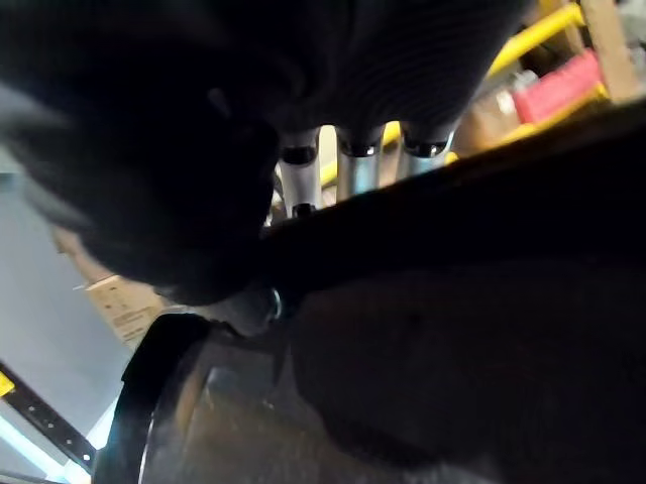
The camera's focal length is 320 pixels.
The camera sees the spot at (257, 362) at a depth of 17.7cm.
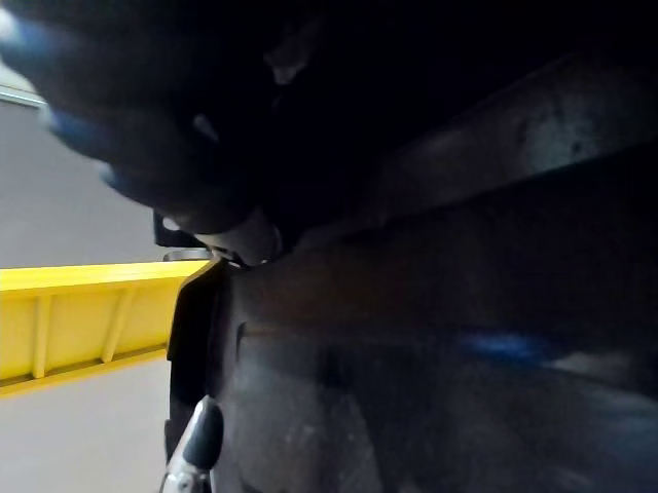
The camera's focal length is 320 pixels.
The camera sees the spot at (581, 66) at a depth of 8.0cm.
